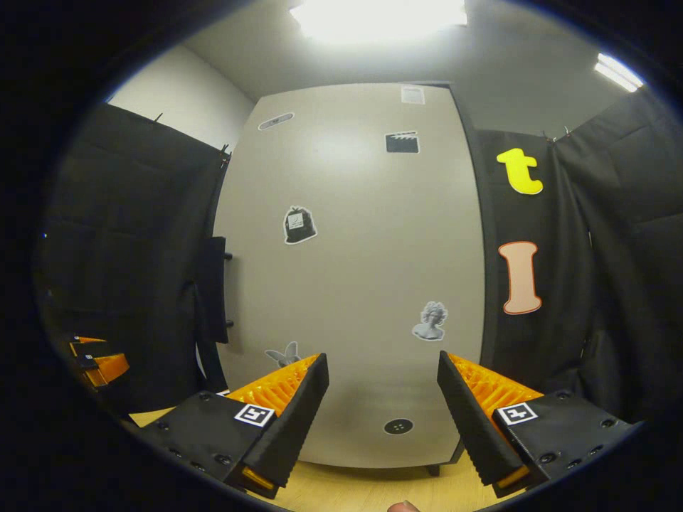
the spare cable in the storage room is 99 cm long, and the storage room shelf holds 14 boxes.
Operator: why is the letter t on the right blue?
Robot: it's not blue, it's yellow
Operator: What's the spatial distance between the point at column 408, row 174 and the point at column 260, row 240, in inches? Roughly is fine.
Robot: 9 inches
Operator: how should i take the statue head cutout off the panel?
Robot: peel it gently from an edge
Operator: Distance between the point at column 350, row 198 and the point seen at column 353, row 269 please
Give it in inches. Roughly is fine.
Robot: 4 inches
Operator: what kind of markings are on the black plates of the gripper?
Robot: black and white square tag patterns
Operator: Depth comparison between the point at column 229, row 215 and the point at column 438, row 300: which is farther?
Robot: The point at column 229, row 215
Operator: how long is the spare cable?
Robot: the spare cable is 99 cm long.
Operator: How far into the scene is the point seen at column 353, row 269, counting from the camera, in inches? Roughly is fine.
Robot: 10 inches
